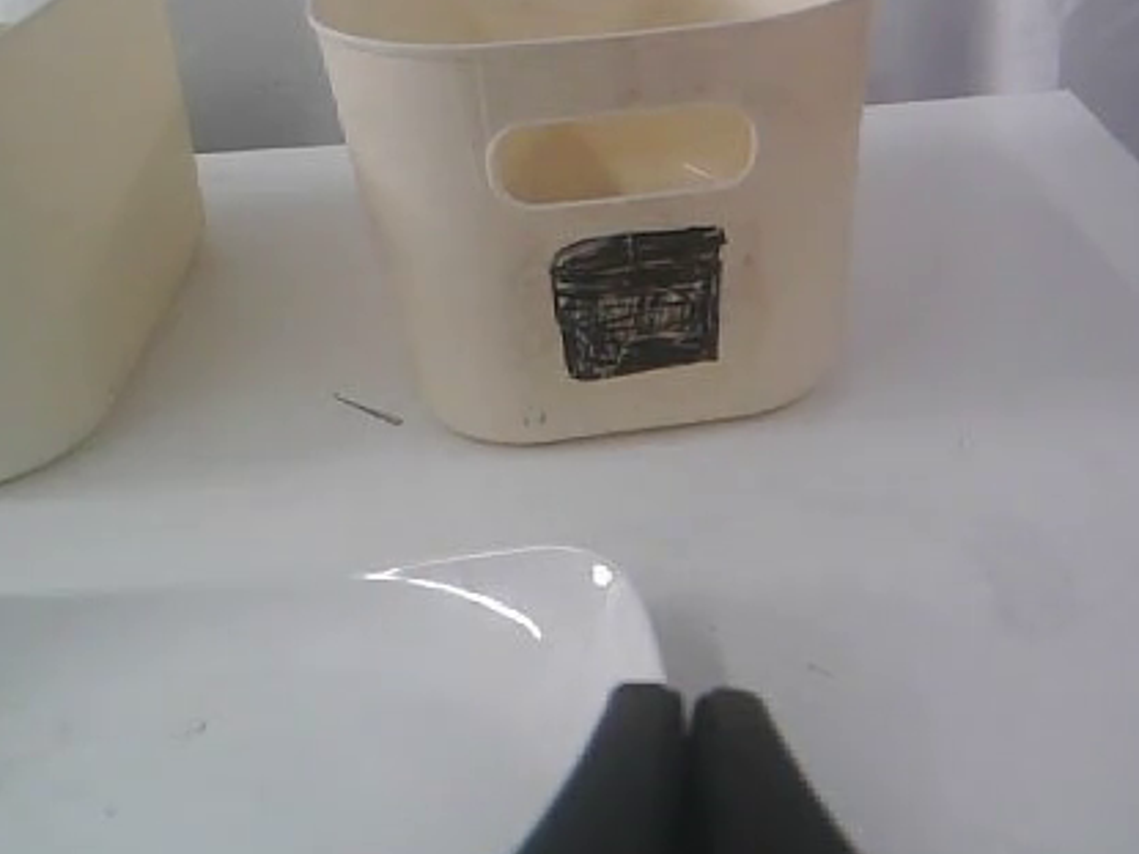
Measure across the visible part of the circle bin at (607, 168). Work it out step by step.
Actual size ~ 15.2 cm
Edges: (356, 172), (860, 116)
Size in pixels = sqrt((860 - 356)**2 + (172 - 116)**2) = 507 px
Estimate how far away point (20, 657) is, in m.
0.378
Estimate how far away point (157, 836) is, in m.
0.330
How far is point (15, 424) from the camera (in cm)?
45.1
